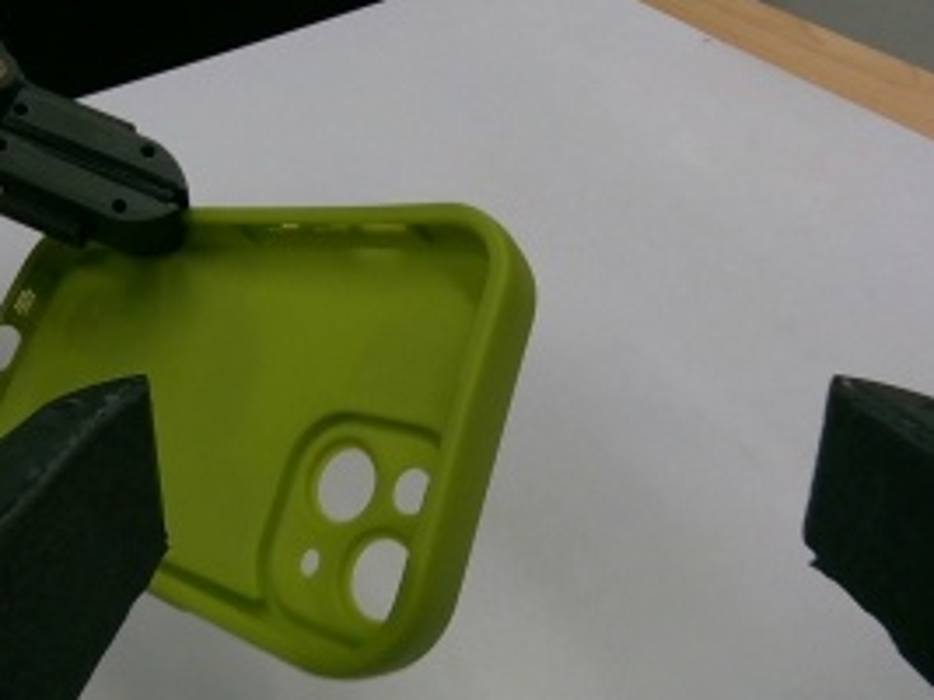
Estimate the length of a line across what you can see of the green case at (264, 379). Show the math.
True size ≈ 7.8 cm
Endpoints: (161, 593), (349, 206)
Apparent size = √((349 - 161)² + (593 - 206)²) = 430 px
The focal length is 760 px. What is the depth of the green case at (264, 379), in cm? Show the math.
Distance from the camera = focal length · true size / apparent size = 760 · 7.8 / 430 = 13.8 cm
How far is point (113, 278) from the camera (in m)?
0.189
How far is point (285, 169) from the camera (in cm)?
42.8
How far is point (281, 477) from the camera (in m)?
0.136
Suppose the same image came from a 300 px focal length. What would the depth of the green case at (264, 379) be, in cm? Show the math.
Distance from the camera = focal length · true size / apparent size = 300 · 7.8 / 430 = 5.4 cm
